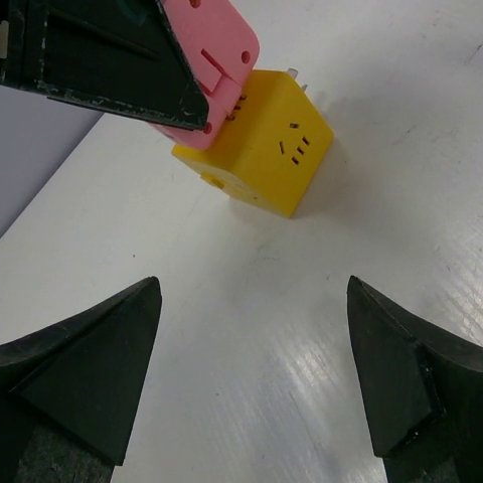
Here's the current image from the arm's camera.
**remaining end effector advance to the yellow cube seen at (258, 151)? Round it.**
The yellow cube seen at (258, 151): 8 cm.

